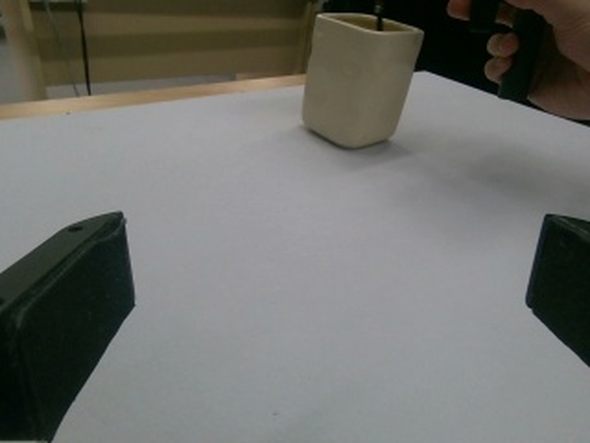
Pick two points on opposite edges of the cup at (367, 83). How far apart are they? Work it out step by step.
Actual size ~ 9.6 cm
Opposite edges: (308, 69), (406, 93)
Size in pixels = sqrt((406 - 308)**2 + (93 - 69)**2) = 101 px
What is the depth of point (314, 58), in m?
0.371
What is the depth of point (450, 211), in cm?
31.8
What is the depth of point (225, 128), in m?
0.397
